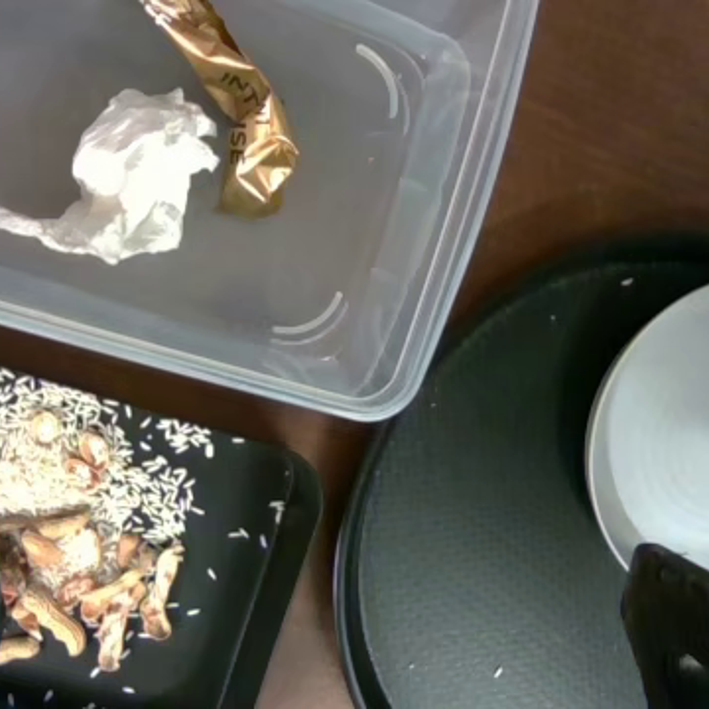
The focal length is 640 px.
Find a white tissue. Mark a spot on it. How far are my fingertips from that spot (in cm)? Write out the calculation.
Where the fingertips would meet: pixel (312, 582), depth ~ 9.5 cm
White tissue: pixel (140, 156), depth ~ 26.1 cm
Forward = object depth - fingertip depth = 26.1 - 9.5 = 16.6 cm
Right of the fingertips ~ -7.2 cm
Down from the fingertips ~ -11.5 cm
Total distance = sqrt(forward**2 + right**2 + down**2) = sqrt(16.6**2 + (-7.2)**2 + (-11.5)**2) = 21.4 cm
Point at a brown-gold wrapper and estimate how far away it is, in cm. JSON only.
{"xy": [262, 144], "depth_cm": 28.5}
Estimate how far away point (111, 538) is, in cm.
32.1
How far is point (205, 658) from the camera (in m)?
0.336
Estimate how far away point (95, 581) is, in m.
0.320
